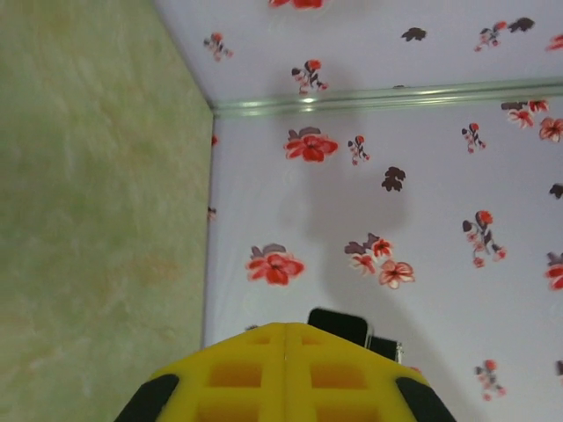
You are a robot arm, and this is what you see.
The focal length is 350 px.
The scene depth at the point at (445, 256) is 68.9 cm.
From the point at (541, 289) to the point at (125, 316) it is 72.7 cm.
Measured from the camera, the point at (125, 316) is 39.7 cm away.
The distance between the camera and the point at (183, 55) comes out to 62.2 cm.
The point at (183, 55) and the point at (407, 257) are 57.6 cm apart.
